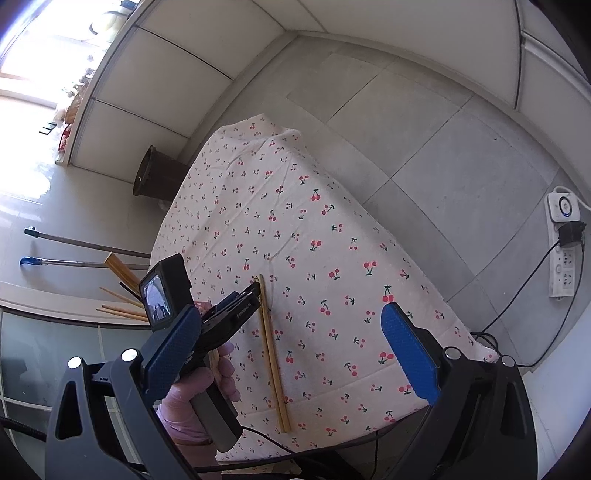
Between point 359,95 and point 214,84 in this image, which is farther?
point 214,84

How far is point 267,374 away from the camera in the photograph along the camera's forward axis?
28.5cm

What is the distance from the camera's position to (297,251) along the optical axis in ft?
0.960

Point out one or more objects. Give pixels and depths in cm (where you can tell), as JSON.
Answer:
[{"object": "dark bin", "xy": [155, 177], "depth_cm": 88.1}, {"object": "power strip", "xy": [563, 251]}]

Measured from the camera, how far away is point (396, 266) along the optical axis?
0.712 feet

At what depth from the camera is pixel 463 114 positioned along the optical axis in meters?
0.373

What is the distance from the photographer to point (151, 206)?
1095 millimetres

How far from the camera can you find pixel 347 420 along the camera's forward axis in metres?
0.203

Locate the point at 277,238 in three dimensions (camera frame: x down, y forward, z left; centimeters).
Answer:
(-0.7, 31.7, 2.0)

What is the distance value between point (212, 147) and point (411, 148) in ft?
1.565

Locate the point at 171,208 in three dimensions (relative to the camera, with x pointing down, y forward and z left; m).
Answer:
(-0.102, 0.574, 0.340)

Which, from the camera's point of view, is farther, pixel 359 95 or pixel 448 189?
pixel 359 95

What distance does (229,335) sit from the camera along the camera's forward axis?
20.0cm

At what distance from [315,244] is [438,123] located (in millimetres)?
472

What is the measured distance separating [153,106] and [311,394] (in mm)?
1265

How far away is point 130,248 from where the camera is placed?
83.3 centimetres

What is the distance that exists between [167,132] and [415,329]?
51.32 inches

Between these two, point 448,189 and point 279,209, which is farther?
point 448,189
